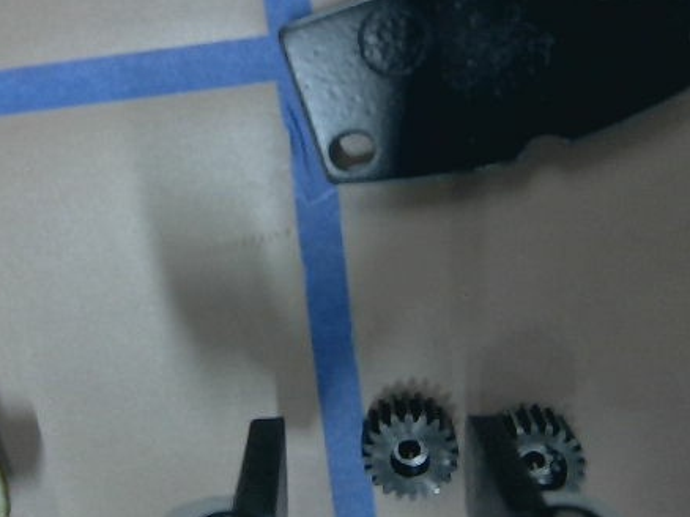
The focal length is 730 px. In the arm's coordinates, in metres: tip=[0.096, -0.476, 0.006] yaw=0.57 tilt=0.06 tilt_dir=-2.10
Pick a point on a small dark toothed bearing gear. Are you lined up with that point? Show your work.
Small dark toothed bearing gear: at (410, 438)
Going straight down, the gripper lands at: (373, 441)
Error right in the picture ≈ 0.008 m
Error up in the picture ≈ 0.001 m
Picture right, in the arm's axes = (cos(yaw), sin(yaw)) = (cos(0.57), sin(0.57)) = (0.842, 0.540)
Picture up, in the arm's axes = (-sin(yaw), cos(yaw)) = (-0.540, 0.842)
Move = error right * picture right + error up * picture up = 0.008 * (0.842, 0.540) + 0.001 * (-0.540, 0.842) = (0.006, 0.005) m
Goal = tip + move = (0.096, -0.476) + (0.006, 0.005) = (0.102, -0.471) m
Distance to move = sqrt(0.006^2 + 0.005^2) = 0.008 m
Lined up (within 0.02 m)? 0.008 < 0.02, so yes
